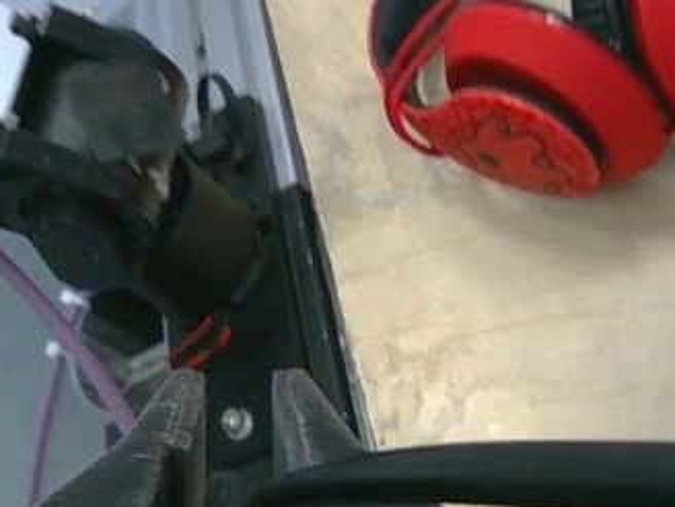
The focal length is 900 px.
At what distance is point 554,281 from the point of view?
13.67 inches

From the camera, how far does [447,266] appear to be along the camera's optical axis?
376 millimetres

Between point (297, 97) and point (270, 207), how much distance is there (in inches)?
2.88

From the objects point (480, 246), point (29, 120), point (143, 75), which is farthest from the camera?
point (480, 246)

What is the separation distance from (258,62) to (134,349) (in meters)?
0.176

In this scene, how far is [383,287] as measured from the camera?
1.278ft

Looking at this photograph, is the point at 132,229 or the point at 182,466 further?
the point at 132,229

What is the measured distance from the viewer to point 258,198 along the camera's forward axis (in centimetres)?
44.0

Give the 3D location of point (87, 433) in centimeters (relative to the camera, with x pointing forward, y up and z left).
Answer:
(44.0, -9.1, 12.8)

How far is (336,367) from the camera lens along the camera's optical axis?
38.1cm

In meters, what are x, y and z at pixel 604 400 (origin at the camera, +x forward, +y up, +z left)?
(0.316, -0.051, -0.091)

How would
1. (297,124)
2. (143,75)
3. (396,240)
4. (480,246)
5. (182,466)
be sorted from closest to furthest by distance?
(182,466) < (143,75) < (480,246) < (396,240) < (297,124)

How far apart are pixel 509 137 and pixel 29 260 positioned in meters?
0.338

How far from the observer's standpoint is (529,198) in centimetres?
36.9

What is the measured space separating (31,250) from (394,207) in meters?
0.254

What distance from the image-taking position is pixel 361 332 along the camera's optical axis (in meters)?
0.386

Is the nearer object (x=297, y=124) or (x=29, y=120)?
(x=29, y=120)

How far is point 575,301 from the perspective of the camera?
1.110 feet

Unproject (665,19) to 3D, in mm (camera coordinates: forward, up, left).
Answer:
(283, 70, -98)

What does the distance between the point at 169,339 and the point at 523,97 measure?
21.3 cm

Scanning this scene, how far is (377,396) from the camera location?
0.366m

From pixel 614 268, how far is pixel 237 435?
166 millimetres

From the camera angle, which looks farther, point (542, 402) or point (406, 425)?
point (406, 425)
